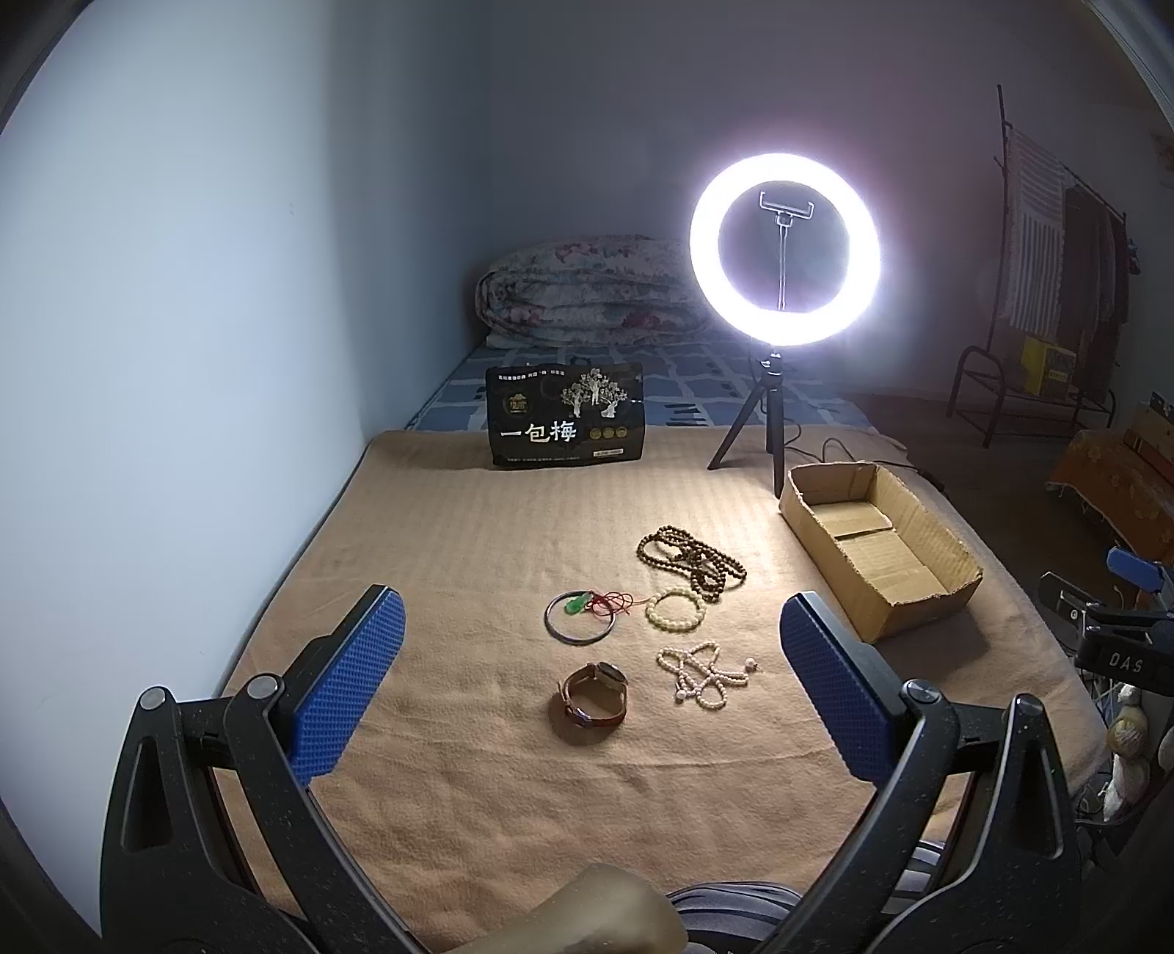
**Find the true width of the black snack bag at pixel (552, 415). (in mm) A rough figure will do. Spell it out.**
One hundred fifty millimetres.

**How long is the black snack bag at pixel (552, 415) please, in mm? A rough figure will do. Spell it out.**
Two hundred thirty-four millimetres.

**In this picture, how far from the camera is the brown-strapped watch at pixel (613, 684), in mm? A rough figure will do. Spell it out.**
Three hundred fifty-four millimetres.

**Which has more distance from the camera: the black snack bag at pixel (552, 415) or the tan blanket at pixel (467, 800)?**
The black snack bag.

